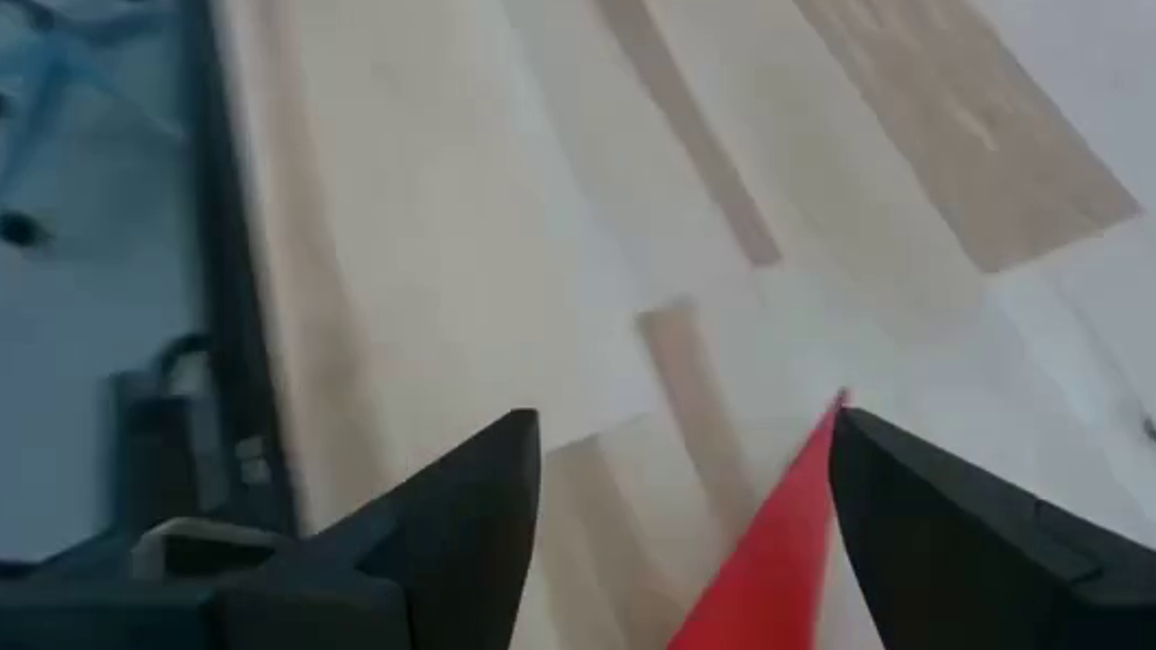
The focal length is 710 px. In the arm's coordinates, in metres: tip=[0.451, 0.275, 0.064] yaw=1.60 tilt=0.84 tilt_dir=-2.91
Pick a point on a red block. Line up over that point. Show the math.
Red block: at (742, 640)
Going straight down, the gripper lands at: (725, 521)
Error right in the image ≈ 0.002 m
Error up in the image ≈ -0.026 m
Image right, in the arm's axes = (cos(yaw), sin(yaw)) = (cos(1.60), sin(1.60)) = (-0.029, 1.000)
Image up, in the arm's axes = (-sin(yaw), cos(yaw)) = (-1.000, -0.029)
Move = error right × image right + error up × image up = 0.002 × (-0.029, 1.000) + (-0.026) × (-1.000, -0.029) = (0.026, 0.003) m
Target = tip + move = (0.451, 0.275) + (0.026, 0.003) = (0.477, 0.278) m
Distance to move = √(0.026² + 0.003²) = 0.026 m
Lined up before the move (within 0.02 m)? 0.026 ≥ 0.02, so no
